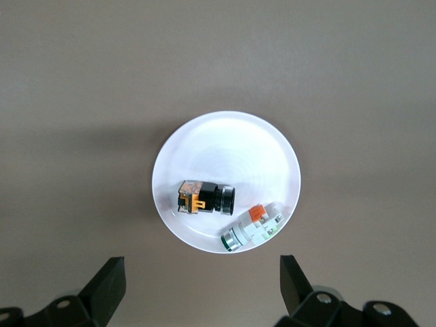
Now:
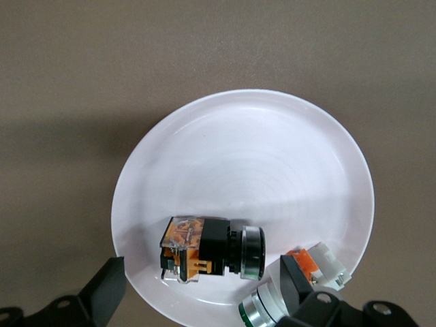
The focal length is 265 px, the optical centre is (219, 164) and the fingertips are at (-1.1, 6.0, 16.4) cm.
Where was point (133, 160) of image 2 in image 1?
[165, 147]
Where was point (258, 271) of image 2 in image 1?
[229, 209]
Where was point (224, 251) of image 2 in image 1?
[212, 197]
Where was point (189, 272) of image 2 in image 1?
[193, 207]
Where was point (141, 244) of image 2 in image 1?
[166, 196]
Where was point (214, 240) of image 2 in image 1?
[207, 191]
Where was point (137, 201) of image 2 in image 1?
[166, 171]
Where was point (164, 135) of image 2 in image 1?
[183, 133]
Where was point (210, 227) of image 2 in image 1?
[205, 185]
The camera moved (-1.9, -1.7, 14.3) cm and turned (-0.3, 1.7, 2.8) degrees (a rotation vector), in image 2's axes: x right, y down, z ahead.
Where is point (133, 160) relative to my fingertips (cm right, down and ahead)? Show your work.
In image 1: (165, 147)
Lens distortion: small
Corrected for the turn = (165, 147) rotated by (0.3, -1.7, -2.8) degrees = (156, 148)
Disparity in x = 156 - 133 = 23 px
Pixels from centre = 156 - 219 = -63 px
Depth = (focal length * move right - pixels from centre * move ahead) / disparity = (265 * (-1.9) - (-63) * 14.3) / 23 = (-503.5 - (-900.9)) / 23 = 397.4 / 23 = 17.3 cm
Right of the camera = (x - centre x) * depth / focal length = (133 - 219) * 17.3 / 265 = -5.6 cm
Down from the camera = (y - centre y) * depth / focal length = (160 - 164) * 17.3 / 265 = -0.3 cm
From the fingertips = (right, down, depth) - fingertips = (-5.6, -0.3, 17.3) - (-1.1, 6.0, 16.4) = (-4.5, -6.3, 0.9) cm
Is that point where the fingertips would close? no
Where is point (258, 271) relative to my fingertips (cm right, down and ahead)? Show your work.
In image 1: (229, 209)
Lens distortion: small
Corrected for the turn = (229, 209) rotated by (0.3, -1.7, -2.8) degrees = (223, 207)
Disparity in y = 207 - 271 = -64 px
Pixels from centre = 207 - 164 = 43 px
Depth = (focal length * move down - pixels from centre * move ahead) / disparity = (265 * (-1.7) - 43 * 14.3) / (-64) = (-450.5 - 614.9) / (-64) = -1065.4 / (-64) = 16.6 cm
Right of the camera = (x - centre x) * depth / focal length = (258 - 219) * 16.6 / 265 = 2.4 cm
Down from the camera = (y - centre y) * depth / focal length = (271 - 164) * 16.6 / 265 = 6.7 cm
From the fingertips = (right, down, depth) - fingertips = (2.4, 6.7, 16.6) - (-1.1, 6.0, 16.4) = (3.5, 0.7, 0.2) cm
Is that point where the fingertips would close? maybe
